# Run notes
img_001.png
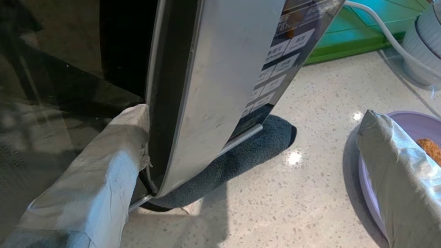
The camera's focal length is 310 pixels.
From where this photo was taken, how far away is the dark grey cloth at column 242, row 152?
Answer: 284 mm
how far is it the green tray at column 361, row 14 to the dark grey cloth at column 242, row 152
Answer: 316 mm
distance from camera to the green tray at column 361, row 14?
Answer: 455 mm
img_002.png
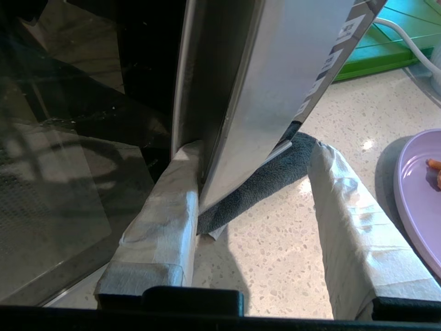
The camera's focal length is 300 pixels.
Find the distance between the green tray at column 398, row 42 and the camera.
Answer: 399 mm
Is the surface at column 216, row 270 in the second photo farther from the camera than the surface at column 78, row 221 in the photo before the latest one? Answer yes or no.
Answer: Yes
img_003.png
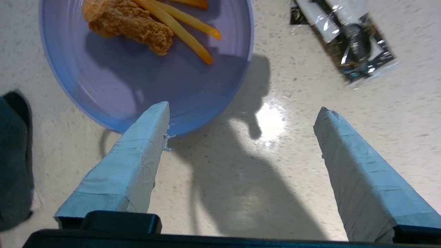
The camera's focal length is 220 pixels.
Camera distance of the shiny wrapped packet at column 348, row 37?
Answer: 212 mm
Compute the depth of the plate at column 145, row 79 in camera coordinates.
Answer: 232 mm
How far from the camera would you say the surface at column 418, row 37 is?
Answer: 213 mm
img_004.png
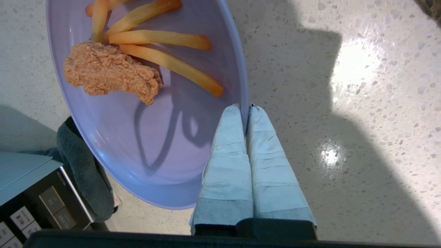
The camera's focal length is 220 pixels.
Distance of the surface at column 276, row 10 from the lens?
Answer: 149 mm
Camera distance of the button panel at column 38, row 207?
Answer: 248 mm
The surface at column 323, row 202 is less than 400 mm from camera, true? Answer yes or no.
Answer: Yes
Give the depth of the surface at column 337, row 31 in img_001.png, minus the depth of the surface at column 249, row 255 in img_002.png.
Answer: 189 mm
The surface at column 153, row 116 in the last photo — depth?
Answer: 201 mm
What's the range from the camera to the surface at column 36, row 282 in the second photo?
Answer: 189 mm
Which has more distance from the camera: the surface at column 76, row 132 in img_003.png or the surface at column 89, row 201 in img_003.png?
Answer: The surface at column 76, row 132 in img_003.png
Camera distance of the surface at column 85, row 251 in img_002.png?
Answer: 204 mm
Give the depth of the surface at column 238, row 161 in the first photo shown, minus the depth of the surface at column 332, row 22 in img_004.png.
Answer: 136 mm
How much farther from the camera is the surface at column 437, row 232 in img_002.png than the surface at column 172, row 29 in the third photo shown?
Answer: 66 mm
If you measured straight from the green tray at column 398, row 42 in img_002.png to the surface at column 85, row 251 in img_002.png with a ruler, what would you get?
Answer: 450 mm
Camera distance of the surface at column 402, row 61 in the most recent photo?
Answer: 141 mm
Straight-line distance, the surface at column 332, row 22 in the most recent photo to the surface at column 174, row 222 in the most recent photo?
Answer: 287 mm
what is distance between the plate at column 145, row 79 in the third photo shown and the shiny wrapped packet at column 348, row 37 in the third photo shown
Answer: 205 mm
